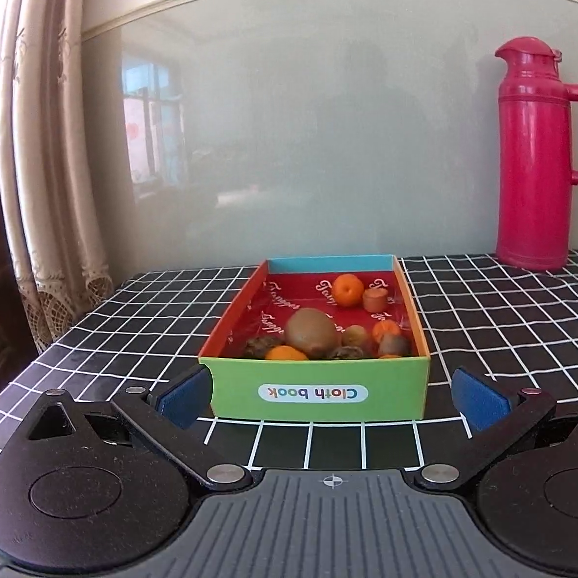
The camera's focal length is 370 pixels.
Suppose the tall pink thermos jug and a cup placed at the exact middle of the image trade positions. Which way does the cup travel, left or right? Answer in JSON.
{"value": "right"}
Which direction, right or left, should a viewer glance to move from the tall pink thermos jug over to the brown fruit near <310, 331> in this picture? Answer in JSON.
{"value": "left"}
